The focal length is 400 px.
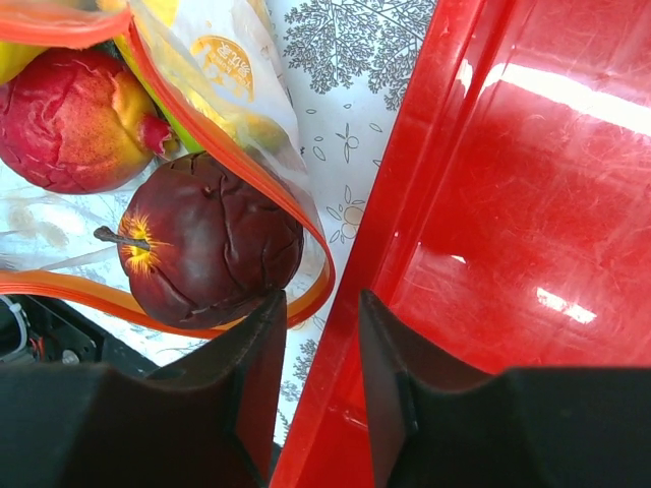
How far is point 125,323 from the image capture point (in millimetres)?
330

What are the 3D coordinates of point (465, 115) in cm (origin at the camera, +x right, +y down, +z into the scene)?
(6.7, -6.4, 19.1)

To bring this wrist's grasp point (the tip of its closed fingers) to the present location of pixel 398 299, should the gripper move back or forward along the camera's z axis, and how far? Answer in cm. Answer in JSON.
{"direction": "forward", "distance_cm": 8.4}

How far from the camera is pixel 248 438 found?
0.073 m

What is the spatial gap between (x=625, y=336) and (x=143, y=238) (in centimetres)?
22.4

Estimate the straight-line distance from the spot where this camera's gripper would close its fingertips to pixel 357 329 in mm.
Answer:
28

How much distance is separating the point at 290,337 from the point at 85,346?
8.10 inches

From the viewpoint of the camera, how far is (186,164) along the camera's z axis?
13.5 centimetres

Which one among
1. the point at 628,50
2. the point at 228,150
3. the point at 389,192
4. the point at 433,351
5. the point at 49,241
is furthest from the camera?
the point at 49,241

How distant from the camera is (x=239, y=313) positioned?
139 millimetres

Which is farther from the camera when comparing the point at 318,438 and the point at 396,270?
the point at 396,270

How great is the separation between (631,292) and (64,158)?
267 mm

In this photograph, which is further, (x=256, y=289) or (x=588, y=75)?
(x=588, y=75)

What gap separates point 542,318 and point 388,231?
0.117m

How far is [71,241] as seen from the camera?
32.4cm

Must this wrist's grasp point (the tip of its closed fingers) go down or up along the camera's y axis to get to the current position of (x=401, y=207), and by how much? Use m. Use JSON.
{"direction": "up", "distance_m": 0.034}

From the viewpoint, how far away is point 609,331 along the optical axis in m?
0.199

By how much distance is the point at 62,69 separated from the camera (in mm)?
158

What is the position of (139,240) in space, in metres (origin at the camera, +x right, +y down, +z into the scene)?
(-0.060, -0.003, 0.128)

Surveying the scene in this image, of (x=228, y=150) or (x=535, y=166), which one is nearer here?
(x=228, y=150)

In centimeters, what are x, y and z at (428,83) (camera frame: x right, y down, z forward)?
(3.3, -5.3, 12.8)

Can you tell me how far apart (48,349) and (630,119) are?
469mm

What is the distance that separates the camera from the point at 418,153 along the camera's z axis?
0.137 m

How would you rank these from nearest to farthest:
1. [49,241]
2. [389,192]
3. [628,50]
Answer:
[389,192] < [628,50] < [49,241]

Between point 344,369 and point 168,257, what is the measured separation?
0.092 metres

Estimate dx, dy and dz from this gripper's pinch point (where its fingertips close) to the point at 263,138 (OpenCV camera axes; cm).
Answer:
(-2.2, -6.1, 0.4)

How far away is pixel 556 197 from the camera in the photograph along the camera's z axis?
189 mm
